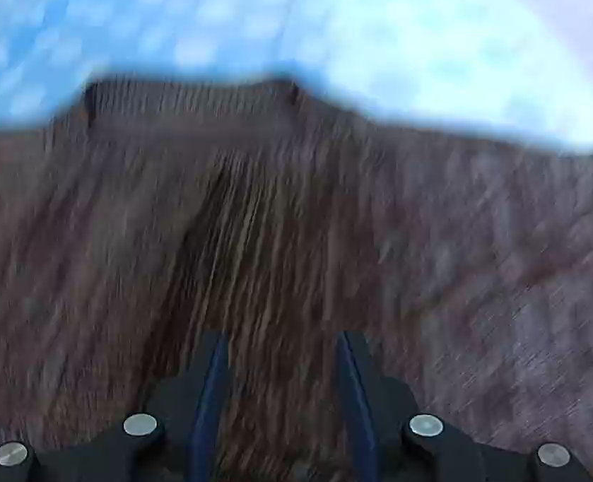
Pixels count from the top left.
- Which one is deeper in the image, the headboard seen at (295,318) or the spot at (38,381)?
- I don't see any headboard in this image.
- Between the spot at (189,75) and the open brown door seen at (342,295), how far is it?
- I can't find the open brown door in this picture.
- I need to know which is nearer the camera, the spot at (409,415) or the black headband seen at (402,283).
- This photo doesn't show any black headband.
